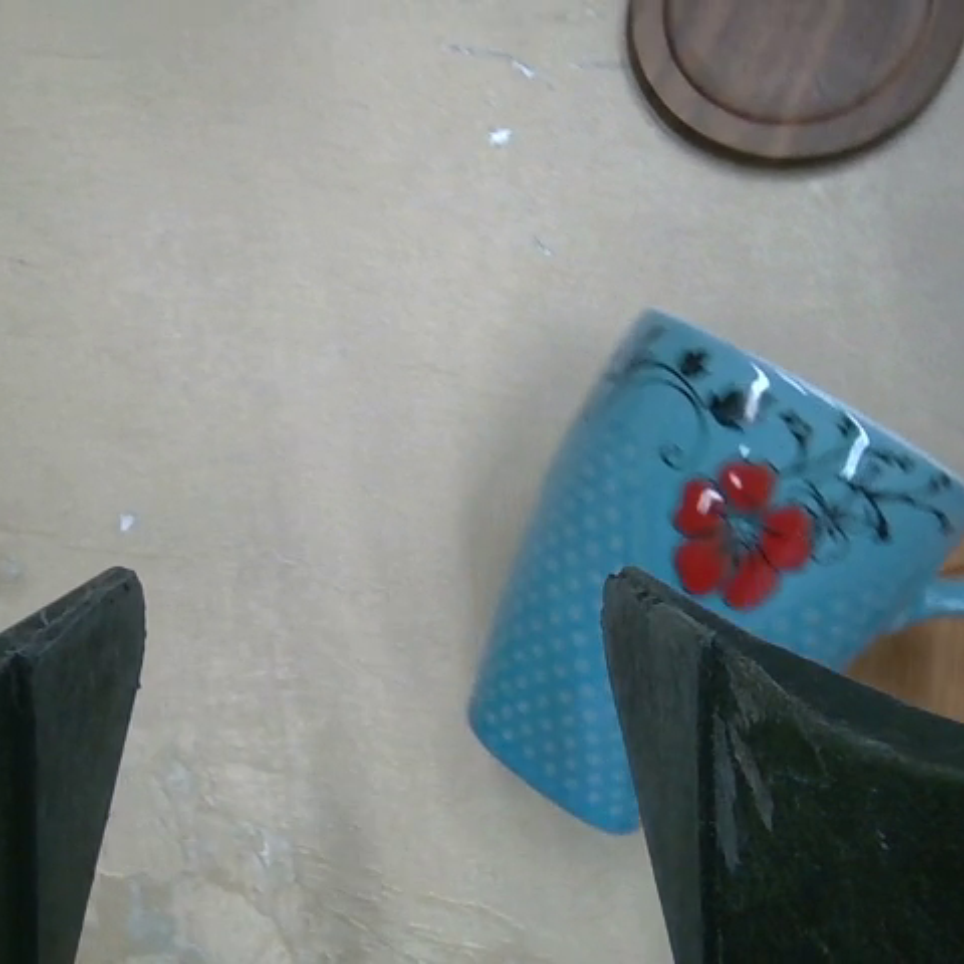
Answer: to be horizontally centred in the photo, the light blue cup moves left.
Shifting the coaster at (788, 79) onto where the light blue cup at (730, 483) is means going, along the camera's axes, 0.05 metres to the left, 0.11 metres down and 0.07 metres back.
